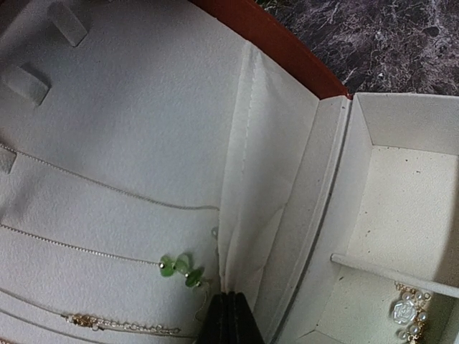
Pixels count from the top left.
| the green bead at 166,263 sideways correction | left by 0.024 m |
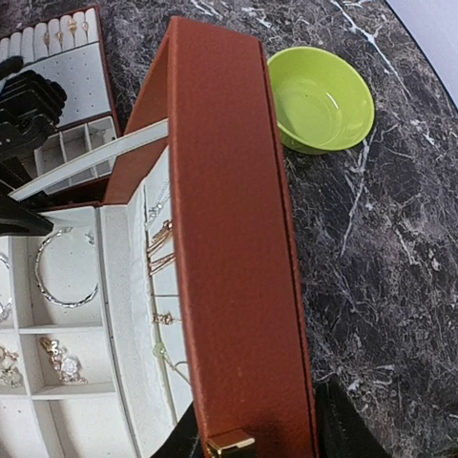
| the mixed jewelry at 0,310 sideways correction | left by 0.232 m |
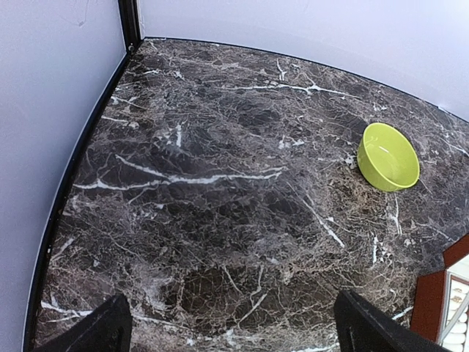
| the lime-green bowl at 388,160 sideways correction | right by 0.263 m |
